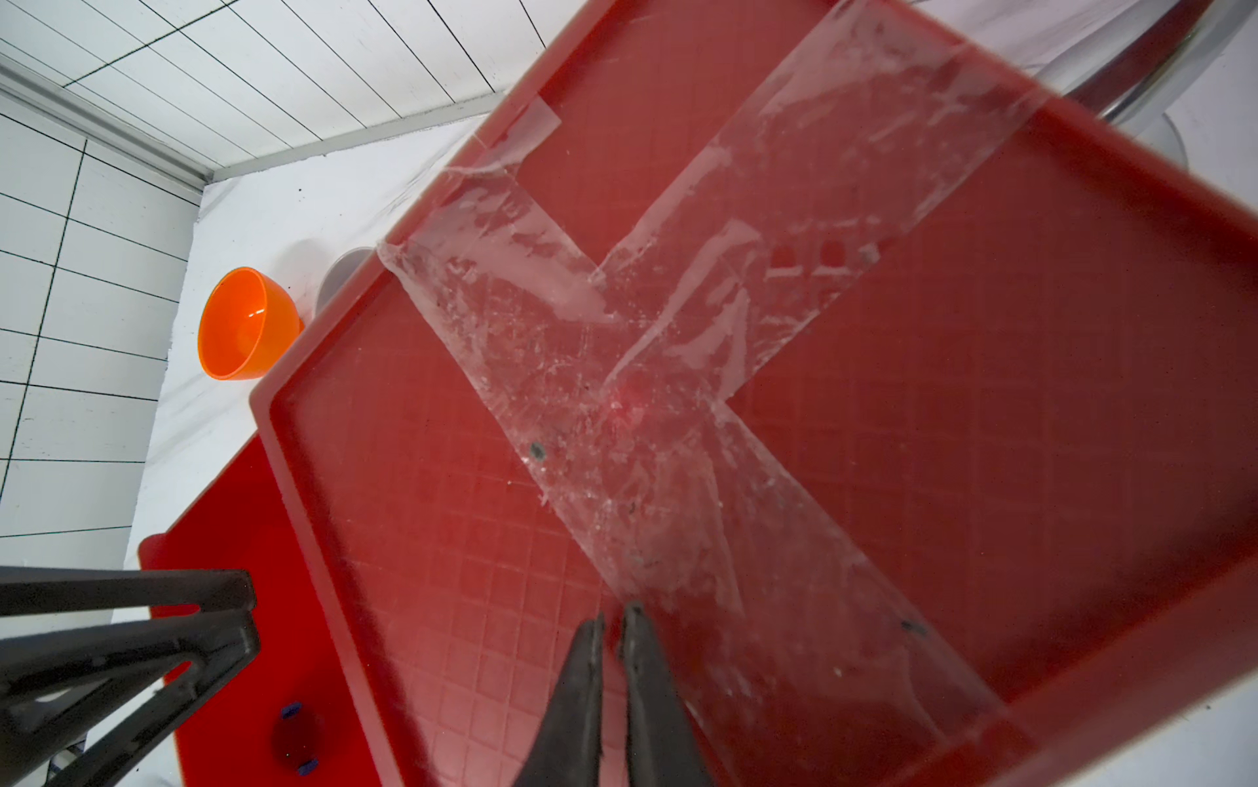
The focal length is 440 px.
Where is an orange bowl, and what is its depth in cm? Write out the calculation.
Pixel: (268, 323)
Opposite edges: (204, 370), (279, 285)
Size in pixels = sqrt((279 - 204)^2 + (370 - 285)^2) = 113 px
Real size ≈ 11.6 cm
Distance from the camera = focal length * real size / size in pixels = 440 * 11.6 / 113 = 45.2 cm
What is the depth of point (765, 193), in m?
0.102
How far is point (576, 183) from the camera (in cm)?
12.7
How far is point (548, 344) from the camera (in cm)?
11.5
